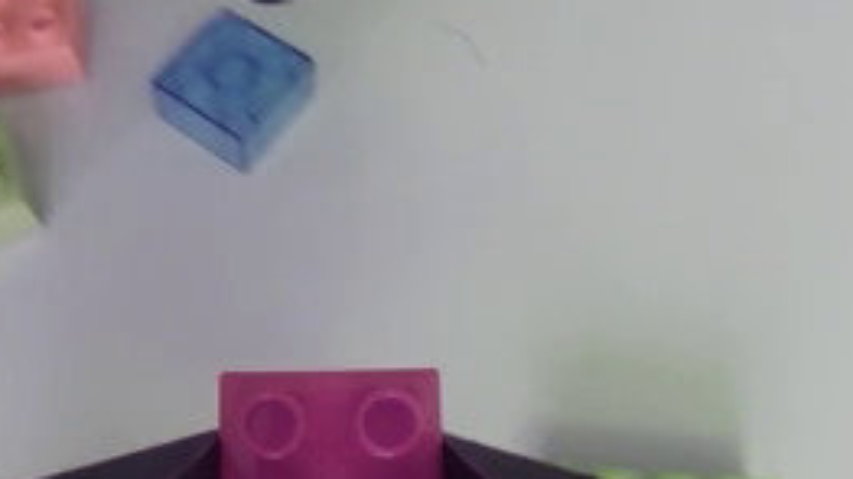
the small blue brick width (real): 35 millimetres
